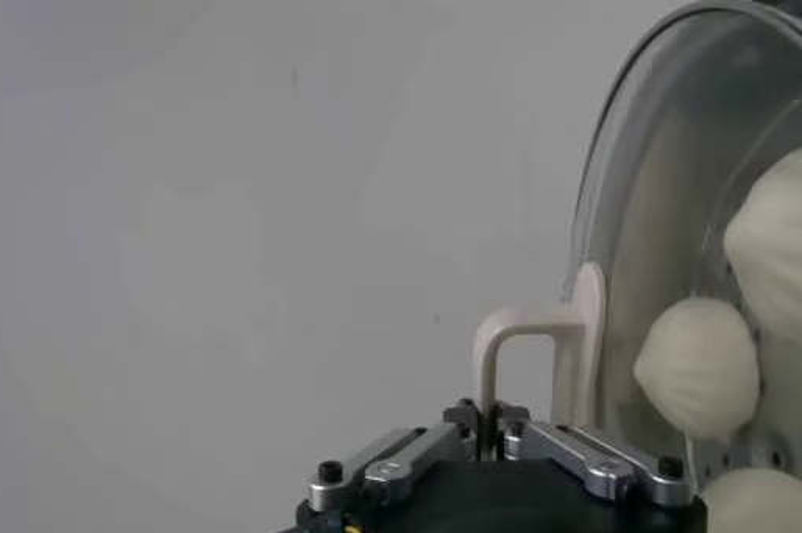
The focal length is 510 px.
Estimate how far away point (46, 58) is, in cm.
47.0
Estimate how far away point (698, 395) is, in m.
0.263
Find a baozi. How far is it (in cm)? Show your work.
Position in the image: (696, 374)
Opposite edges: (660, 315), (747, 421)
Size in pixels = sqrt((747 - 660)^2 + (421 - 315)^2) = 137 px
Actual size ≈ 6.9 cm
Depth = focal length * actual size / size in pixels = 510 * 6.9 / 137 = 25.7 cm
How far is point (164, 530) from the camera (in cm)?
56.7
